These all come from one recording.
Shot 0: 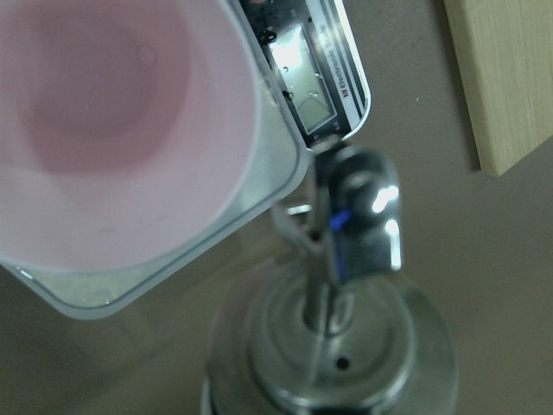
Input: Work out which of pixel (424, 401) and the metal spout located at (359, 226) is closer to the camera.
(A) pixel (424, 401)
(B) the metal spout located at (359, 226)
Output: B
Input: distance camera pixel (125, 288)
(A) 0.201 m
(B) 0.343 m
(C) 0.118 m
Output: A
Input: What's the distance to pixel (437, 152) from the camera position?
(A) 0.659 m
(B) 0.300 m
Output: B
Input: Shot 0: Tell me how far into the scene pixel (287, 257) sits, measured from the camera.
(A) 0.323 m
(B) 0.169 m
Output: B
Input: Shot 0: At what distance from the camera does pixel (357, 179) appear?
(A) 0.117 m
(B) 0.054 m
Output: A
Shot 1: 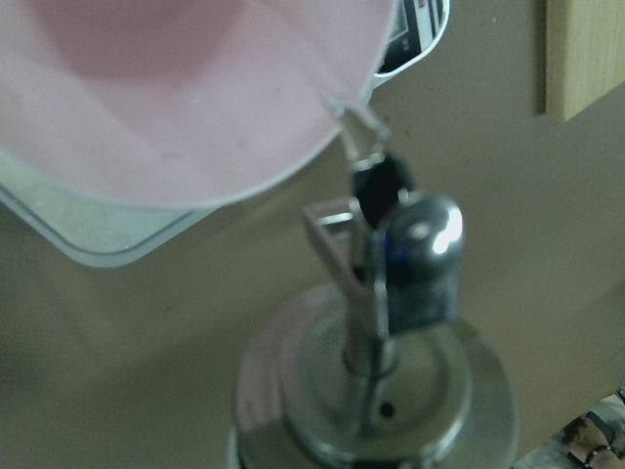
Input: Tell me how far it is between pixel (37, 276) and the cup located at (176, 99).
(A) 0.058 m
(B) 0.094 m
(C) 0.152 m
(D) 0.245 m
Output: C
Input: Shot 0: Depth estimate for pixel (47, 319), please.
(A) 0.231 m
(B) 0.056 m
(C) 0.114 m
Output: A
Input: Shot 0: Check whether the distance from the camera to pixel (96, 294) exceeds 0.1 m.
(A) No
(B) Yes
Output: B
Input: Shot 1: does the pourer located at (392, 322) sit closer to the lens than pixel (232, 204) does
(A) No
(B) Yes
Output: B
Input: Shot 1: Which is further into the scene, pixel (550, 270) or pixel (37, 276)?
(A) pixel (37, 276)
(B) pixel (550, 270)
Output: B
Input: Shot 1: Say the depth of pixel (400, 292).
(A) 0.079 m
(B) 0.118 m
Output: B
